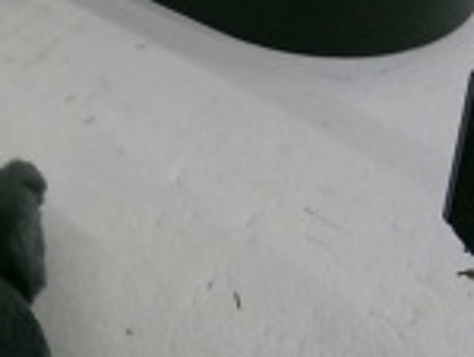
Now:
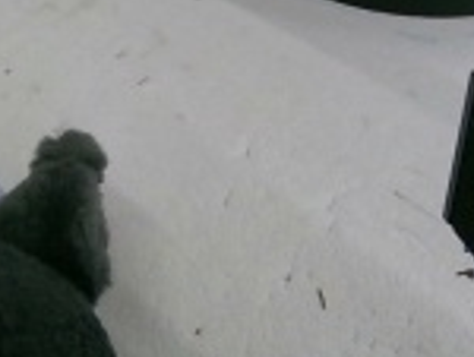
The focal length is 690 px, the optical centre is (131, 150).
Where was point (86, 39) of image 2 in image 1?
[40, 86]
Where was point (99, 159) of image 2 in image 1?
[39, 183]
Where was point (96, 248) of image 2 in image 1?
[32, 255]
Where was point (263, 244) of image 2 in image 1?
[189, 256]
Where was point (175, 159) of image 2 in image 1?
[114, 187]
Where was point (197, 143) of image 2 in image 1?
[134, 173]
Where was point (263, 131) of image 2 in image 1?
[193, 160]
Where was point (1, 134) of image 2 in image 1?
out of view
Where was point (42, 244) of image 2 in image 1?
out of view
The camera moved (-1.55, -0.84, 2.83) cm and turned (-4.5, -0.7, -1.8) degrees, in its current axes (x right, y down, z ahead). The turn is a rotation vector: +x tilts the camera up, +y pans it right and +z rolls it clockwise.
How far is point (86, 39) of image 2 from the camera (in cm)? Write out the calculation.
Same point in image 1: (40, 86)
Lens distortion: small
Without the rotation = (40, 86) rotated by (4.5, 0.7, 1.8) degrees = (51, 28)
Parallax in x = 51 - 86 = -35 px
Pixels from centre = 51 - 131 = -80 px
Depth = (focal length * move right - pixels from centre * move ahead) / parallax = (690 * (-1.55) - (-80) * 2.83) / (-35) = (-1069.5 - (-226.4)) / (-35) = -843.1 / (-35) = 24.1 cm
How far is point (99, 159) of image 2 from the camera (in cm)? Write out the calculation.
Same point in image 1: (39, 183)
Lens distortion: small
Without the rotation = (39, 183) rotated by (4.5, 0.7, 1.8) degrees = (47, 126)
Parallax in x = 47 - 99 = -52 px
Pixels from centre = 47 - 131 = -84 px
Depth = (focal length * move right - pixels from centre * move ahead) / parallax = (690 * (-1.55) - (-84) * 2.83) / (-52) = (-1069.5 - (-237.72)) / (-52) = -831.78 / (-52) = 16.0 cm
